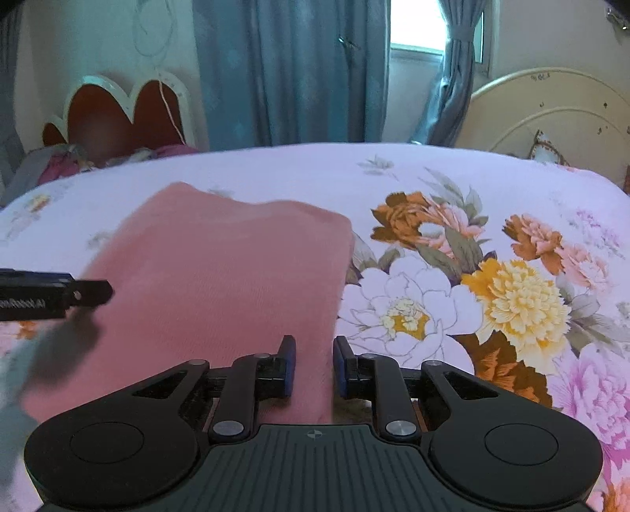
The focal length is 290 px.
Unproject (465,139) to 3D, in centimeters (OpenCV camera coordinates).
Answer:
(70.8, -62.0, 112.8)

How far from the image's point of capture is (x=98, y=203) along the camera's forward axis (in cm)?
42.0

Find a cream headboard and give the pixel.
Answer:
[551,110]

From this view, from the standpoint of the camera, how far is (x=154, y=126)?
128.1 centimetres

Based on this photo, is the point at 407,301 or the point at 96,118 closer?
the point at 407,301

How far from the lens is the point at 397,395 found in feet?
0.23

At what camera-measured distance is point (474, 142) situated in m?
1.13

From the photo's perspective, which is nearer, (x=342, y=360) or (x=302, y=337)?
(x=342, y=360)

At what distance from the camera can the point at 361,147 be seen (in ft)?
1.56

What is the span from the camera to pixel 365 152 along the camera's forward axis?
459 millimetres

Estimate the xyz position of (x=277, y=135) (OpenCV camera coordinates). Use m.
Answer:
(-0.162, -0.641, 1.257)

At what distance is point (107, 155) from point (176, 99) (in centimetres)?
63.1

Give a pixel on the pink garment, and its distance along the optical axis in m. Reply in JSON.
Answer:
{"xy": [228, 275], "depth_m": 0.196}

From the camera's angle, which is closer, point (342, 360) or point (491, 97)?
point (342, 360)

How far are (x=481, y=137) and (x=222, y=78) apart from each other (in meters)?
1.23

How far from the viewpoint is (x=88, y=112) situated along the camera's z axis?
121.1 cm

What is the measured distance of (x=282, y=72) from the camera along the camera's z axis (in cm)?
106.3

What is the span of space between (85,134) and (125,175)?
1.49 meters

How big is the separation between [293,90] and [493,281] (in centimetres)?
122.4
